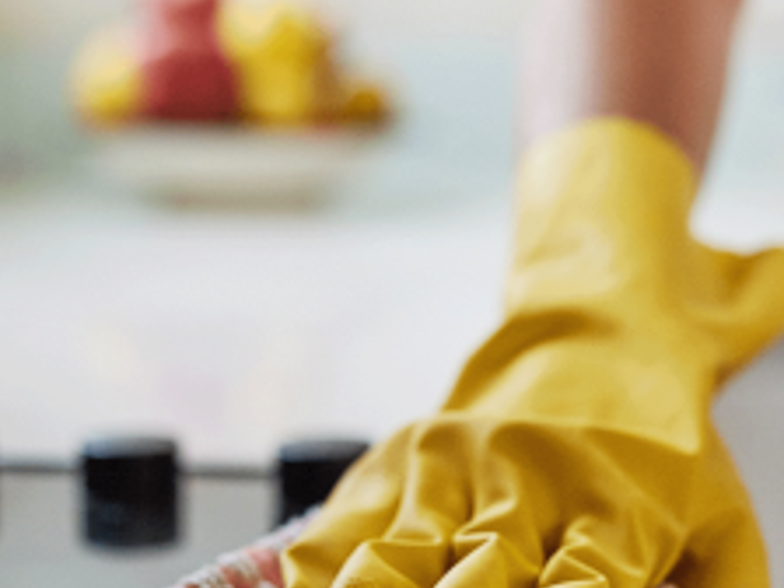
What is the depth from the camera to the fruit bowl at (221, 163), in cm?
166.4
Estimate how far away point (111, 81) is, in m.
1.685
